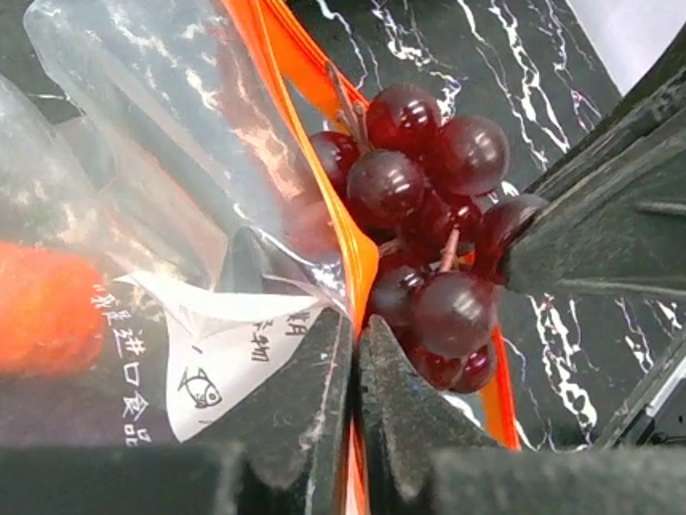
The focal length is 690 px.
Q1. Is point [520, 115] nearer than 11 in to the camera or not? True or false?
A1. false

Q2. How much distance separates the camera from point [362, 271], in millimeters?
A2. around 139 mm

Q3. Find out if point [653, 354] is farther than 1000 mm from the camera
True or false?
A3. false

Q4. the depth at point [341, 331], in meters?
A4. around 0.131 m

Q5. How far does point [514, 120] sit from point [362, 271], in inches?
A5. around 18.6 in

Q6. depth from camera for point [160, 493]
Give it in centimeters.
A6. around 3.5 cm

